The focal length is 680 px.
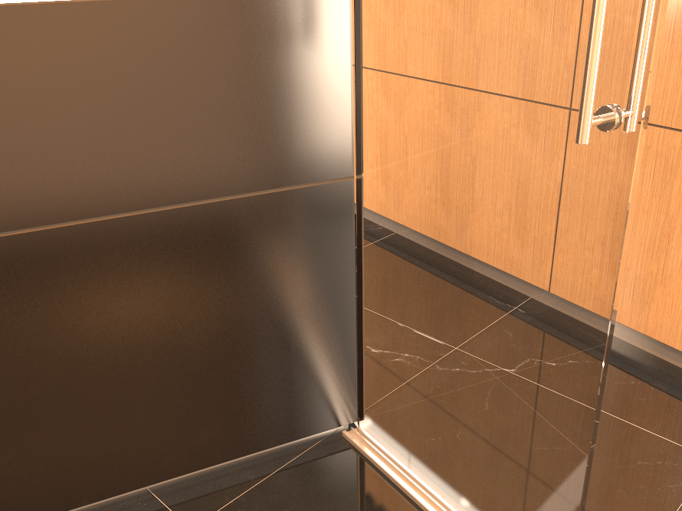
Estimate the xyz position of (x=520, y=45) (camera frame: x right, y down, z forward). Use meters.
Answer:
(0.36, -0.42, 1.36)

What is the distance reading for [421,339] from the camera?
6.25 ft

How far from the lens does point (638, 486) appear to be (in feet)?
6.93

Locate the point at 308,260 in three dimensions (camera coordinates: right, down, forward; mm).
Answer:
(-97, 14, 2021)

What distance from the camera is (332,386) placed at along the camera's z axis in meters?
2.24

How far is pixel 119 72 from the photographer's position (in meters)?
1.61

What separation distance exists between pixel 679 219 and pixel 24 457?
2.29 m

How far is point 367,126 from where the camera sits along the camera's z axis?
1855 millimetres

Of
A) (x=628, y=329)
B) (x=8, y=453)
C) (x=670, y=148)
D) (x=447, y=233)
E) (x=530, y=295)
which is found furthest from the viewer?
(x=628, y=329)

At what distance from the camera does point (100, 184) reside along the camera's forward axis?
5.53 feet

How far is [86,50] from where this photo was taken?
1.56 m

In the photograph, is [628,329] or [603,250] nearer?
[603,250]

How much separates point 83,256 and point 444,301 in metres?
0.94

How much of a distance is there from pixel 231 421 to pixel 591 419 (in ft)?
3.65

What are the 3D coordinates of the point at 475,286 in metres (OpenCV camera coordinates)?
(0.33, 0.07, 1.66)

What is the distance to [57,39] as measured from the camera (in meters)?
1.53

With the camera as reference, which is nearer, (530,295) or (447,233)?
(530,295)

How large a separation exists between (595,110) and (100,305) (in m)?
1.30

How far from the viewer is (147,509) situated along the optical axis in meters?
2.07

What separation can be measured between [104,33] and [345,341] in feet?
3.78

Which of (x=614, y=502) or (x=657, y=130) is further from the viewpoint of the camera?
(x=657, y=130)

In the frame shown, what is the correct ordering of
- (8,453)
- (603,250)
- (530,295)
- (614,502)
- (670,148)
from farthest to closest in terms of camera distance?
(670,148) → (614,502) → (8,453) → (530,295) → (603,250)

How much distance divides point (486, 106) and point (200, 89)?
71 centimetres
